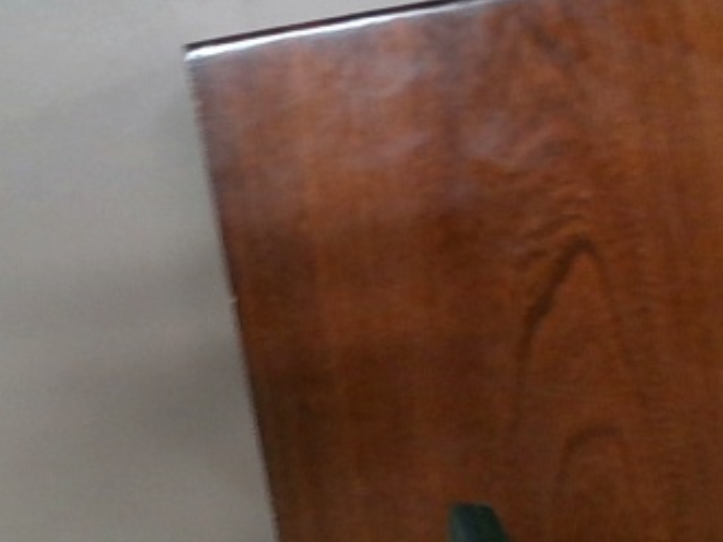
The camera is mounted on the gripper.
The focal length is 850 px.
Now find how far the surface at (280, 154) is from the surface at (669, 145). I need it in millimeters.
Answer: around 170 mm
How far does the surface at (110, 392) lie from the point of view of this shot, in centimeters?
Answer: around 59.2 cm
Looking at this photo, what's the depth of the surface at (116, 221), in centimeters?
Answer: around 56.4 cm
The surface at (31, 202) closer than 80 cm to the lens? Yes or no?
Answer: yes
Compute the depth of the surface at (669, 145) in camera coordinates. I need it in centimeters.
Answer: around 38.5 cm
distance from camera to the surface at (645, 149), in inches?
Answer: around 15.1 in
